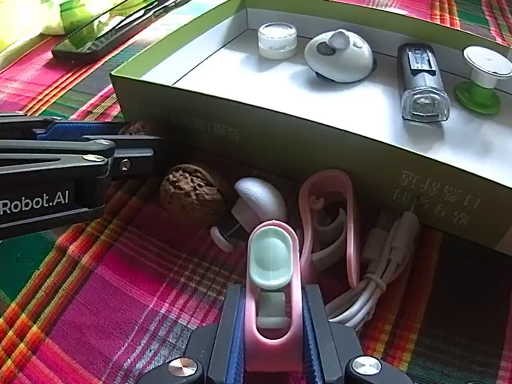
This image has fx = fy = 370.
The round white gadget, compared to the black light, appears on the left side in the image.
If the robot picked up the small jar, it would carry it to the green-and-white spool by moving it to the right in the frame.
